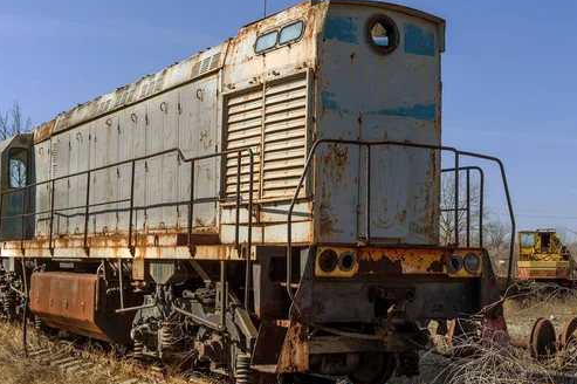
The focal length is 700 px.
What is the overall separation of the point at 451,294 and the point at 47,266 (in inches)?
278

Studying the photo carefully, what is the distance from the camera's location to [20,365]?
9.32 metres

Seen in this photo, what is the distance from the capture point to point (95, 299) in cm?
880

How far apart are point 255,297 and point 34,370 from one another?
442 cm

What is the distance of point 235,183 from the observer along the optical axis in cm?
763

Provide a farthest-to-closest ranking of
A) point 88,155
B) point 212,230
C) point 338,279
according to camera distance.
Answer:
point 88,155, point 212,230, point 338,279

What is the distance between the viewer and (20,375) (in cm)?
889

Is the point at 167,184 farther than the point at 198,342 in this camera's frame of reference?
Yes

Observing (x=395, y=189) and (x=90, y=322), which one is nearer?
(x=395, y=189)

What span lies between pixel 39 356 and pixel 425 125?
7094 millimetres

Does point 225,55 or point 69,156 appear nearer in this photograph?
point 225,55

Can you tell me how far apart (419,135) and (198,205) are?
2.72 meters

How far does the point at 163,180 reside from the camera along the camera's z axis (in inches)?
360

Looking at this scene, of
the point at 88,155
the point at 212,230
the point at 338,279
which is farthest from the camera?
the point at 88,155

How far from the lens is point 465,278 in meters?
7.26

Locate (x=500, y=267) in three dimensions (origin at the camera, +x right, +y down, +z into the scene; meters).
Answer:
(12.94, 4.61, 42.57)

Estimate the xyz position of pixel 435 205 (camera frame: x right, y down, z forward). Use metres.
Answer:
(1.57, 0.14, 7.45)

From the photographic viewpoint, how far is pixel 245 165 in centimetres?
747

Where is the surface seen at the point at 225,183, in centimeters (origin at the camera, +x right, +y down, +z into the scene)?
(-70, -10, 775)

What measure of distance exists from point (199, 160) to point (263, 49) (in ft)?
5.36

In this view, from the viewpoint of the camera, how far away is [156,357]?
879 cm

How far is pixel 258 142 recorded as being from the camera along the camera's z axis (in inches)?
291

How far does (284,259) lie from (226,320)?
2.80 feet
